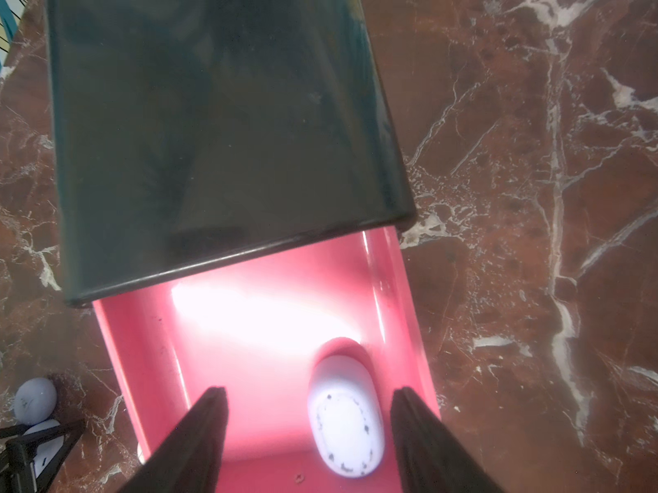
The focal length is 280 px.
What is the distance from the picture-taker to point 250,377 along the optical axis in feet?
0.60

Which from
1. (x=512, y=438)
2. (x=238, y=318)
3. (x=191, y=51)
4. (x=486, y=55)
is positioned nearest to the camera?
(x=191, y=51)

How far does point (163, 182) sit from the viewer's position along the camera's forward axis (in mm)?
130

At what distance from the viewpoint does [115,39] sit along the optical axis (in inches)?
5.60

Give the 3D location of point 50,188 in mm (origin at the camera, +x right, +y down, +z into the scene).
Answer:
(-391, -76, 356)

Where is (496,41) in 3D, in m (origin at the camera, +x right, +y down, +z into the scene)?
(0.175, -0.201, 0.305)

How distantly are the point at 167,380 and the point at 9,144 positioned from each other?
475mm

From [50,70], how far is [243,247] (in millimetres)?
160

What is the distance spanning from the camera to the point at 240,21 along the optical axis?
0.13 m

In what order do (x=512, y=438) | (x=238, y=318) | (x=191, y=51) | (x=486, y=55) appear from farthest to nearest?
(x=486, y=55), (x=512, y=438), (x=238, y=318), (x=191, y=51)

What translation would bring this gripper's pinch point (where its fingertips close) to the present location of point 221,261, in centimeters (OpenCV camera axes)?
(-4.2, -4.3, 2.8)

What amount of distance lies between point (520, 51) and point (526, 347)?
27.7 cm

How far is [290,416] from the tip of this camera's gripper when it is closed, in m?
0.11

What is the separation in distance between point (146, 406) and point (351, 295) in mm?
142

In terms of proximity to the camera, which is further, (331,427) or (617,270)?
(617,270)

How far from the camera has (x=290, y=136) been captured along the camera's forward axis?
12.5 centimetres

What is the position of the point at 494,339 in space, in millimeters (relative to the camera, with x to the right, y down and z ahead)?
(155, 82, 276)

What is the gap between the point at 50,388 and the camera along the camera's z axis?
1.029 ft

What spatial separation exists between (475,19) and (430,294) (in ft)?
0.92

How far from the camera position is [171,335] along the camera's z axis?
7.16 inches

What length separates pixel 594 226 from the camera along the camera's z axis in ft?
0.91

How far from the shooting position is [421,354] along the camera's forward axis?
142 millimetres

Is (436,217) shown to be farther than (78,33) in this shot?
Yes

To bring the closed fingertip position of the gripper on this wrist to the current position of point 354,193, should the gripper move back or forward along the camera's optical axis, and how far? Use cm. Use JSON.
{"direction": "forward", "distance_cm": 2.5}

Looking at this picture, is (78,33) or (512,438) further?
(512,438)

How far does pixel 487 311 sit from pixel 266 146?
0.842ft

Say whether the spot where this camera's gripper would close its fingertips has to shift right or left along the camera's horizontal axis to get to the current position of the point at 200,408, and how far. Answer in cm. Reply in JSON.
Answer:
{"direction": "left", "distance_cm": 3.0}
